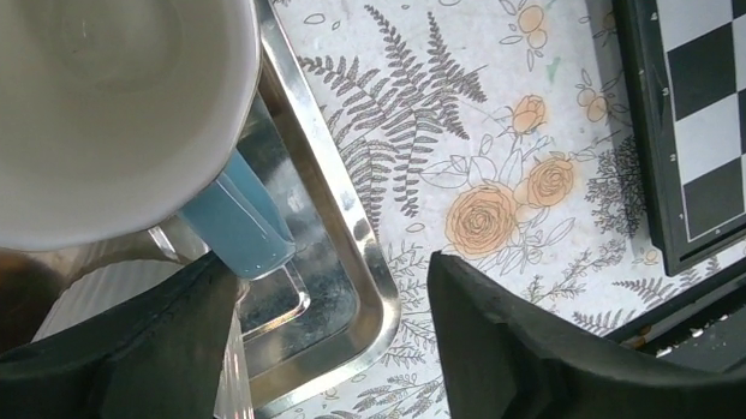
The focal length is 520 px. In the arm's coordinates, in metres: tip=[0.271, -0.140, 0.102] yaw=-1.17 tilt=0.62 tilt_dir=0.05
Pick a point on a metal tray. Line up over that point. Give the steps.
Metal tray: at (315, 148)
Spot straight below the gripper: (288, 186)
Gap right in the image: about 0.012 m
Gap up in the image: about 0.018 m
Image right, in the arm's axes = (cos(yaw), sin(yaw)) = (cos(-1.17), sin(-1.17)) = (0.390, -0.921)
Image up, in the arm's axes = (-sin(yaw), cos(yaw)) = (0.921, 0.390)
Move = gap right * image right + gap up * image up = 0.012 * (0.390, -0.921) + 0.018 * (0.921, 0.390) = (0.021, -0.004) m
New position = tip + move = (0.271, -0.140) + (0.021, -0.004) = (0.292, -0.144) m
Distance to move = sqrt(0.021^2 + (-0.004)^2) = 0.021 m
Lined up before moving (within 0.02 m)? 0.021 >= 0.02, so no
